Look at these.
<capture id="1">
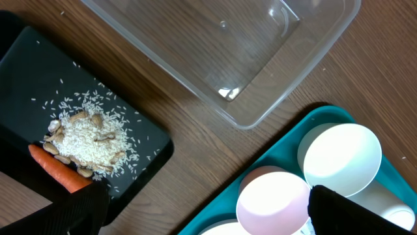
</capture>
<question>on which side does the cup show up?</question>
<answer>right</answer>
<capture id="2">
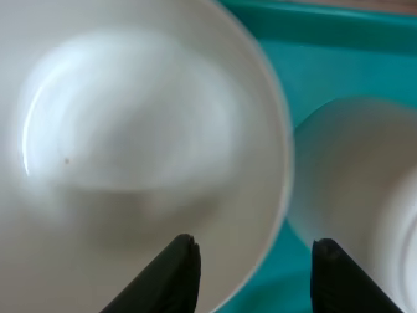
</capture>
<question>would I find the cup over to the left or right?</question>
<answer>left</answer>
